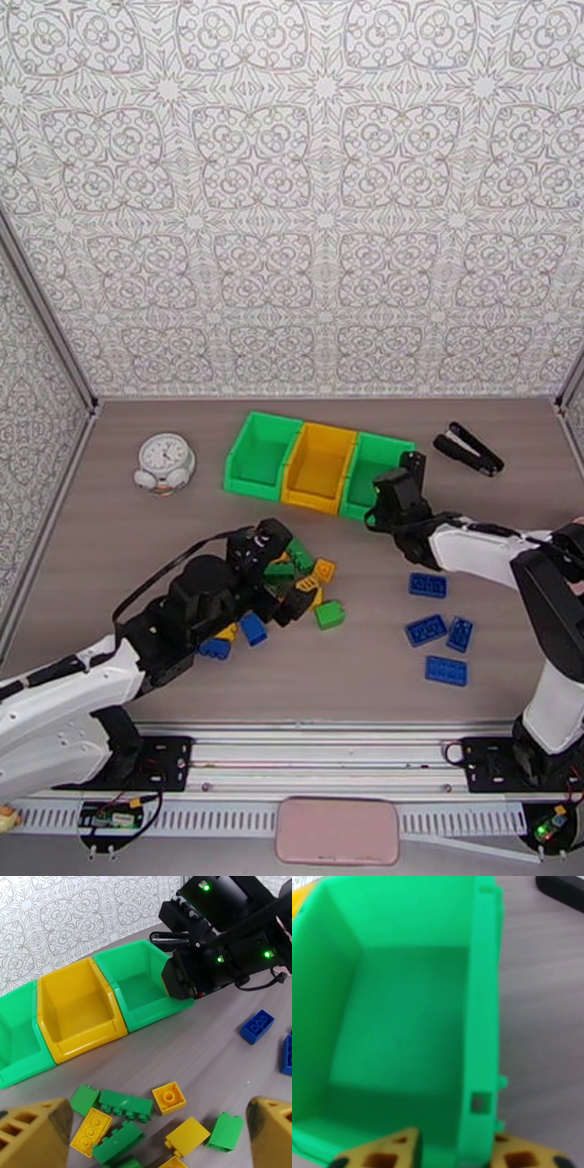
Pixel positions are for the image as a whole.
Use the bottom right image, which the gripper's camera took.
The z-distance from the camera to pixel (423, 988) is 16.8 centimeters.
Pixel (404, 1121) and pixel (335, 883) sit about 16.3 centimeters from each other.
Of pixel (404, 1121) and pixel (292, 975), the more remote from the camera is pixel (404, 1121).
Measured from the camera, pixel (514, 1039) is 14.7 centimeters away.
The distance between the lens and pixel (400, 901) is 14.0 centimeters.
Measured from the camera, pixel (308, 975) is 12.9 centimeters away.
